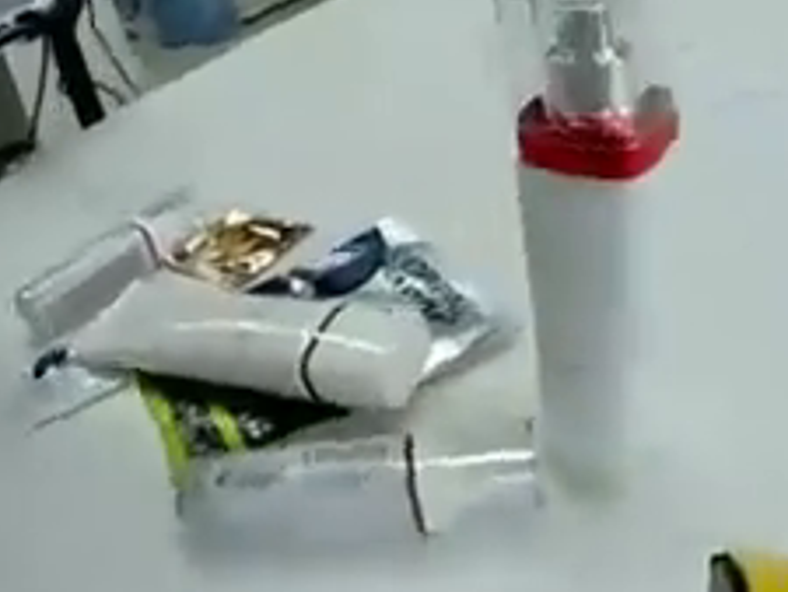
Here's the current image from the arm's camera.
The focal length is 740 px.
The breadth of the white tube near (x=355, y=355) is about 0.039 metres.
